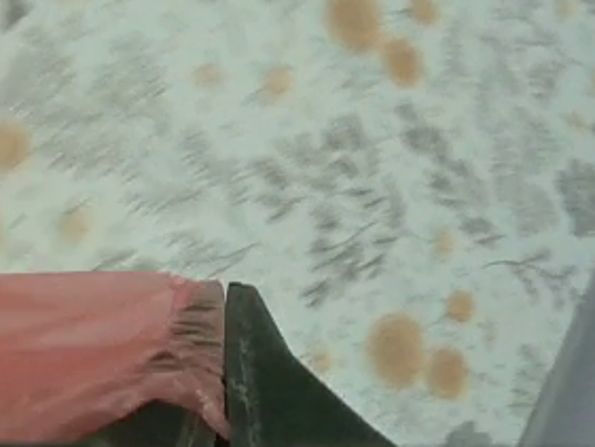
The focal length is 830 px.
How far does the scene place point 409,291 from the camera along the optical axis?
1.524 ft

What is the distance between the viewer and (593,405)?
54.6 cm

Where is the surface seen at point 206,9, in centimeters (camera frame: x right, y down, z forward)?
(-4.5, -10.4, 40.0)

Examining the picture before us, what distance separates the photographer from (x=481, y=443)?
1.604 feet

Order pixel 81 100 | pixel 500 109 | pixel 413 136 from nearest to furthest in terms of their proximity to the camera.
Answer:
pixel 81 100 → pixel 413 136 → pixel 500 109

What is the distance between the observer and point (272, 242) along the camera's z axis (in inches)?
16.26

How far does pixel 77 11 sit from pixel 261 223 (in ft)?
0.436

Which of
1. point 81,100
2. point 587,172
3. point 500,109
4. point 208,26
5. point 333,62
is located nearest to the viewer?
point 81,100

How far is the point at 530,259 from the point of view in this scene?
525 mm

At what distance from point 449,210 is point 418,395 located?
106mm

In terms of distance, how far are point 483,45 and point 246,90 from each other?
179 mm

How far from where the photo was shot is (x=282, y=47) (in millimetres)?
425

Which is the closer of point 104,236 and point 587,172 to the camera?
point 104,236

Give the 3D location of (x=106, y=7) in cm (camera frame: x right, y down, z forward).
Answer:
(-8.7, -9.8, 36.9)

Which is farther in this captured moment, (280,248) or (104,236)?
(280,248)

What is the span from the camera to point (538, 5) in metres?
0.550

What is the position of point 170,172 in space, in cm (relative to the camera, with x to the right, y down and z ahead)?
(-5.9, -2.4, 38.3)

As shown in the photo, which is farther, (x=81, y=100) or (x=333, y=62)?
(x=333, y=62)

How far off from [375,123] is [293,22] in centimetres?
7.3

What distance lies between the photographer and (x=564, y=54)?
561mm

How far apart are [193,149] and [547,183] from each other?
256 mm

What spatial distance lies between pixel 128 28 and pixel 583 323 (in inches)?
13.96

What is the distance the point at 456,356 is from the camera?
1.584 ft
